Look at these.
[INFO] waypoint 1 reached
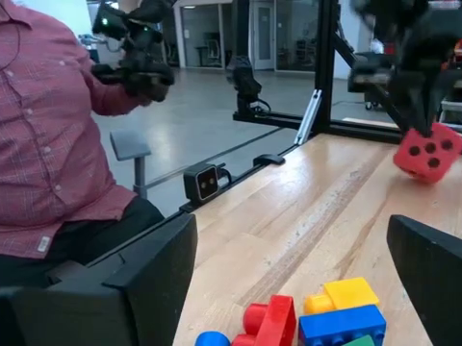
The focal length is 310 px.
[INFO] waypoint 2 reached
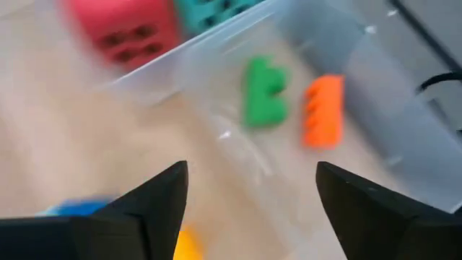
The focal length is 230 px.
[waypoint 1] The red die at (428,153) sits 19 inches from the camera.
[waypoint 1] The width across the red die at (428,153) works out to 3 inches.
